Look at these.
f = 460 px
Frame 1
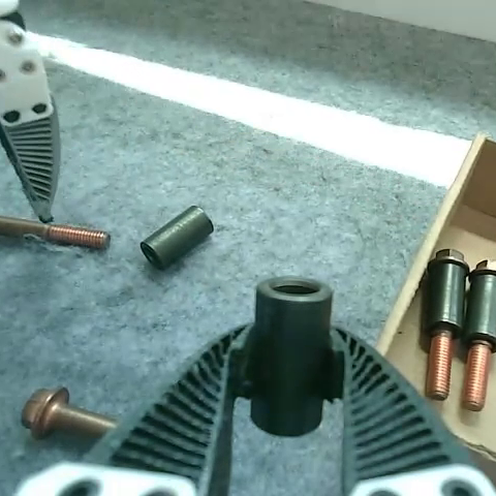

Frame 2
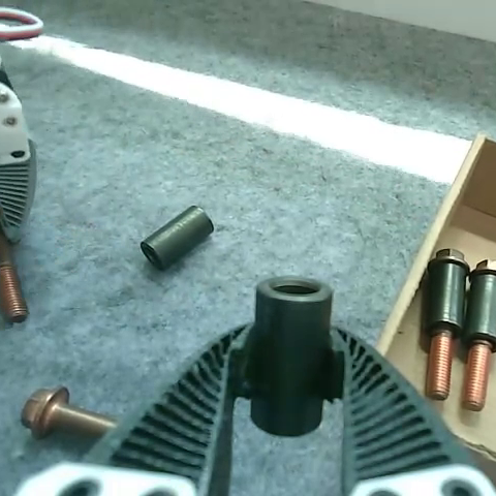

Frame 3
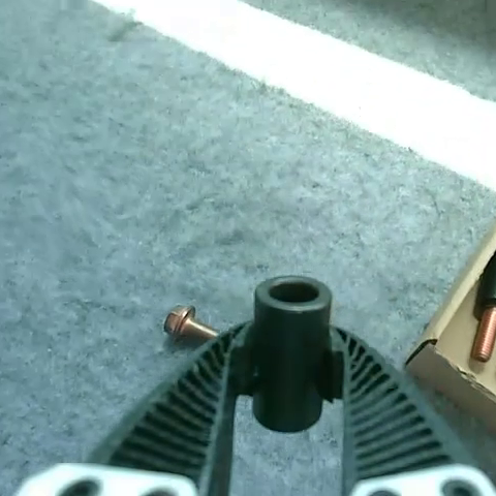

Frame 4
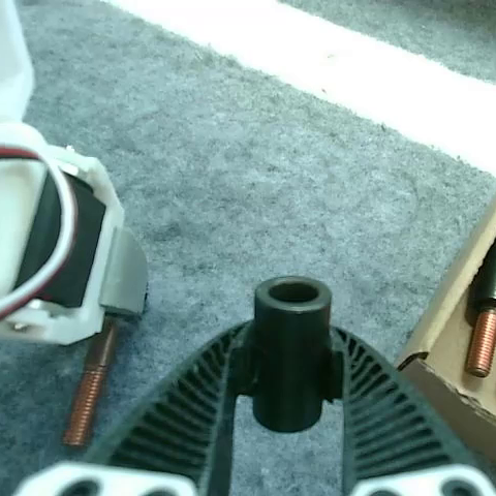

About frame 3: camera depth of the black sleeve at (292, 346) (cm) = 10
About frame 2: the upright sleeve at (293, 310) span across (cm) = 2
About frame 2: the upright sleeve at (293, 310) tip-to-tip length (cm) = 4
